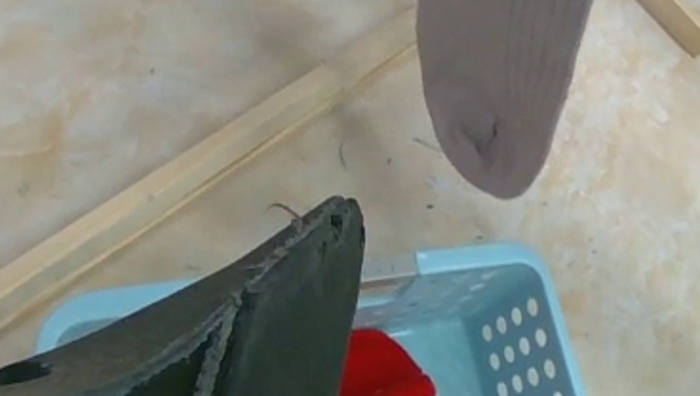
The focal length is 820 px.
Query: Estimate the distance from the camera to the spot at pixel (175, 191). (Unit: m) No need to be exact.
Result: 0.41 metres.
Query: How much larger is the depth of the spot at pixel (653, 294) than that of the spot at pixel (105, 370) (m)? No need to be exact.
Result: 0.41 metres.
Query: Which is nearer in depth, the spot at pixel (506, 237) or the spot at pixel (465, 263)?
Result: The spot at pixel (465, 263).
